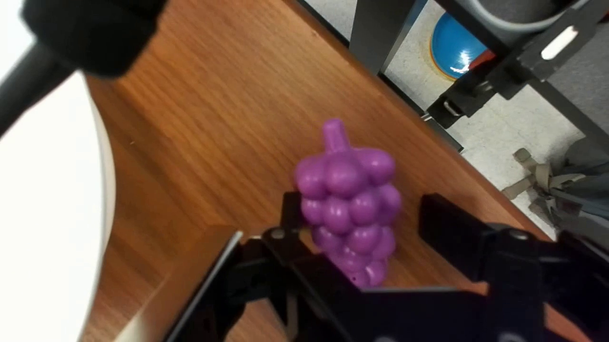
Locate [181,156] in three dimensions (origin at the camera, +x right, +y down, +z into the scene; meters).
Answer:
(-0.063, -0.008, 0.179)

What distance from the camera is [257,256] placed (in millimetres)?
117

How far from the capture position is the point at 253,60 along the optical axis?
174mm

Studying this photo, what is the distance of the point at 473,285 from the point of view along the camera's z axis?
0.094m

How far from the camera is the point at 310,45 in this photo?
0.563 feet

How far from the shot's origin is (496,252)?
4.14 inches

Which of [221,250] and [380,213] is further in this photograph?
[380,213]

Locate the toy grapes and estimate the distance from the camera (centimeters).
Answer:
(347, 209), 14.0 centimeters

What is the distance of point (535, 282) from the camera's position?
90 mm

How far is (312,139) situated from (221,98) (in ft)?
0.167

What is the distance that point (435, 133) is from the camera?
0.559ft

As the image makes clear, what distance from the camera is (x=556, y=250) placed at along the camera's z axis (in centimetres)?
11.2

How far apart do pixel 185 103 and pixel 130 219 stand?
0.067 m

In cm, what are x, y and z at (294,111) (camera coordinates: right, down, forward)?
(-0.5, -3.0, 17.3)

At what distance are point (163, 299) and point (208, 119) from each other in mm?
106

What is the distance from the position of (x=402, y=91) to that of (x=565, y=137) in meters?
0.432

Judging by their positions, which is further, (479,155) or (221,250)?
(479,155)

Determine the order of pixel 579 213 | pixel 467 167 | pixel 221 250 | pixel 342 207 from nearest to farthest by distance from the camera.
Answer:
pixel 221 250 < pixel 342 207 < pixel 467 167 < pixel 579 213
